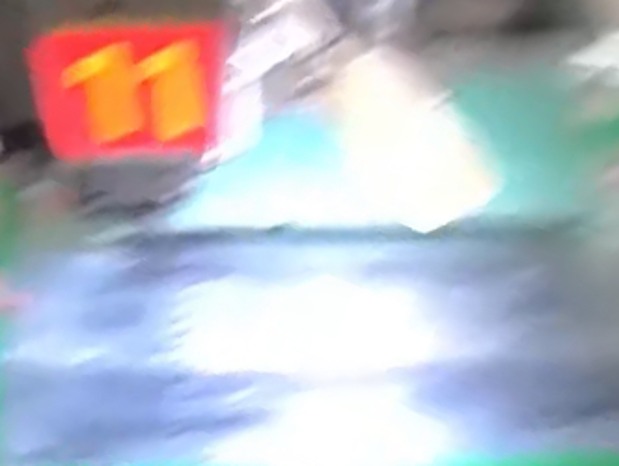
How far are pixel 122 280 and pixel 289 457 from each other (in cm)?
12.9

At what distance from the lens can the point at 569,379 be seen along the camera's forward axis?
0.558 metres

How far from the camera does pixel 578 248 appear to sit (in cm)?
59.3

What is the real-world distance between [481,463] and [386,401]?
53 mm

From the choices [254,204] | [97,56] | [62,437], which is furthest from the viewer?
[254,204]

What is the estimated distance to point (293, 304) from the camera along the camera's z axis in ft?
1.912

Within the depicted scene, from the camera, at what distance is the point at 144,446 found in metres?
0.549

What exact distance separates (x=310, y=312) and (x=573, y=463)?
0.477 ft

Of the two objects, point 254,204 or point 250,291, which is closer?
point 250,291

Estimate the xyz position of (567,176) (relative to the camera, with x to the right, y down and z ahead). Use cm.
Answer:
(15.4, -3.4, 69.2)

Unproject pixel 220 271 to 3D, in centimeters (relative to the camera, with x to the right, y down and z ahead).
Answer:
(-4.7, 2.0, 59.0)

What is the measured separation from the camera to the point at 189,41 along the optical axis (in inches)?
16.67

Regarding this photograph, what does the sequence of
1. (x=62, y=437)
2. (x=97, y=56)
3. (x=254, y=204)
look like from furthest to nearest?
(x=254, y=204) → (x=62, y=437) → (x=97, y=56)

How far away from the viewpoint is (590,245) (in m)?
0.594

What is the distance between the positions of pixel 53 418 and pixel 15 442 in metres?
0.022

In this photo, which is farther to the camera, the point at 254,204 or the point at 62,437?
the point at 254,204

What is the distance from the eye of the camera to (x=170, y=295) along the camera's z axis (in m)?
0.587

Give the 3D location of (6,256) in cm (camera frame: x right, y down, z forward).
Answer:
(-16.2, 1.3, 58.9)

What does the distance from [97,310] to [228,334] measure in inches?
2.75

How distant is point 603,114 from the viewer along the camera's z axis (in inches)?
27.40

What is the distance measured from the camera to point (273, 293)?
585mm

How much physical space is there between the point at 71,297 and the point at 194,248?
0.070 m
